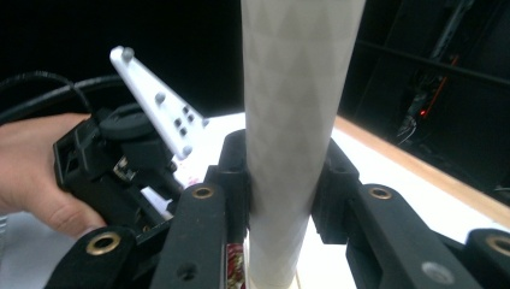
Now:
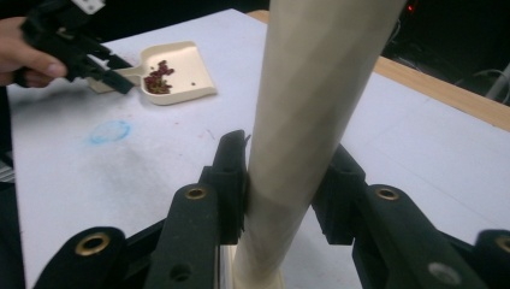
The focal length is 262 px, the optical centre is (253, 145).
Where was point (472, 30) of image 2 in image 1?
[490, 145]
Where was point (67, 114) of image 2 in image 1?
hidden
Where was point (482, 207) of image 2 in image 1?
out of view
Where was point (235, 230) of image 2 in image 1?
on the gripper
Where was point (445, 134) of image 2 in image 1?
out of view
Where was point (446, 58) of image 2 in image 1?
[462, 166]
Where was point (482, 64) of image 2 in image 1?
[504, 180]
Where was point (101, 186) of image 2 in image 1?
out of view
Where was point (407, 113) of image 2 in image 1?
out of view
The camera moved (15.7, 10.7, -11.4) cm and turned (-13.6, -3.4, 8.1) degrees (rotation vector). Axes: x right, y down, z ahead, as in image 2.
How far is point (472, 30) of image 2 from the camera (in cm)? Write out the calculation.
Same point in image 1: (490, 145)
Lens distortion: small
With the camera's turn undone = (490, 145) rotated by (13.6, 3.4, -8.1) degrees = (525, 41)
Parallax in x = 525 - 472 = 53 px
Pixels from centre = 525 - 253 = 272 px
Depth = (focal length * move right - pixels from centre * move ahead) / parallax = (262 * 15.7 - 272 * (-11.4)) / 53 = (4113.4 - (-3100.8)) / 53 = 7214.2 / 53 = 136.1 cm
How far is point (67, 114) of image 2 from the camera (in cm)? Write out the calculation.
Same point in image 1: hidden, so can't triangulate
Estimated depth: about 36.3 cm
